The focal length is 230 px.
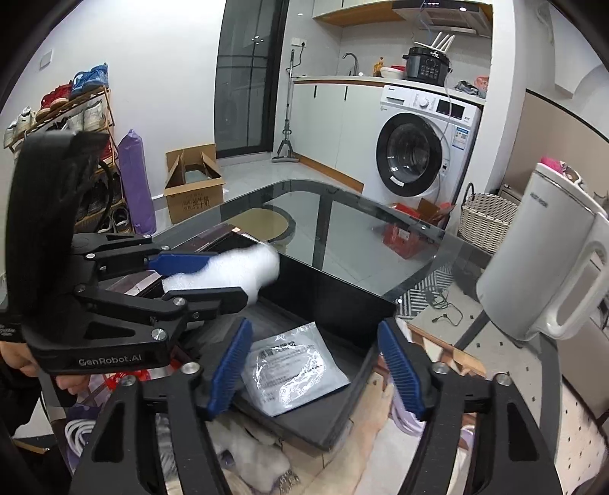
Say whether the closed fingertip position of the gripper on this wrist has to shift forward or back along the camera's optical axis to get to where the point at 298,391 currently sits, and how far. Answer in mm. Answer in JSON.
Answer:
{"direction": "forward", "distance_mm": 43}

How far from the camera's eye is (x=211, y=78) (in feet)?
3.141

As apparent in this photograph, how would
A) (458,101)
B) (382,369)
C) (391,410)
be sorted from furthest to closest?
1. (458,101)
2. (382,369)
3. (391,410)

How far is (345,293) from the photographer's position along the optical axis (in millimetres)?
184

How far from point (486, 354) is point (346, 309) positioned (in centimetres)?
20.0

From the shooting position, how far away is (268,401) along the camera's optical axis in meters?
0.162

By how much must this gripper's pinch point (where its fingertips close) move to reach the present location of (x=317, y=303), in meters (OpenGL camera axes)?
(0.000, 0.001, -0.079)

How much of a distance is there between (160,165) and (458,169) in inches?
66.82

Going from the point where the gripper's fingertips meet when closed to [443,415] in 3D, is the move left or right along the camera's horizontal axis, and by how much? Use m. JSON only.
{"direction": "right", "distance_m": 0.037}

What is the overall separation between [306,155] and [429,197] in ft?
4.419

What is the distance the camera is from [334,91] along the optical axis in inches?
57.80

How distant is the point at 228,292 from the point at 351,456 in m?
0.155

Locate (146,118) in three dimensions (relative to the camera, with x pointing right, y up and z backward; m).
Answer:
(-0.981, 0.840, -0.885)

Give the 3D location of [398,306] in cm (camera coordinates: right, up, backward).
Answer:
(6.1, -3.1, -16.4)

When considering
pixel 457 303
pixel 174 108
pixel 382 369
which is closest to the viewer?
pixel 382 369

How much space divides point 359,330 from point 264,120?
233.5 cm

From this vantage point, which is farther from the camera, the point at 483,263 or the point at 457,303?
the point at 483,263

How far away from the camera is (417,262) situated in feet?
1.178

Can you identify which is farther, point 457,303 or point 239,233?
point 457,303

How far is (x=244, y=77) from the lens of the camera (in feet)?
5.072

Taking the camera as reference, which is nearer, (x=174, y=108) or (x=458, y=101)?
(x=458, y=101)

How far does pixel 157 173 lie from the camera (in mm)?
1132

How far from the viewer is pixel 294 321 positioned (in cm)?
23.2

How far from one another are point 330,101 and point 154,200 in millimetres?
1497

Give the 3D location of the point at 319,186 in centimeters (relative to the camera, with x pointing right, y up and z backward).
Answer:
(0.8, 19.5, -56.2)

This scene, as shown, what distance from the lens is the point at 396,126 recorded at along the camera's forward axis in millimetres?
1076

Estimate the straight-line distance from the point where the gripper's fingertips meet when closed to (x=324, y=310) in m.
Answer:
0.079
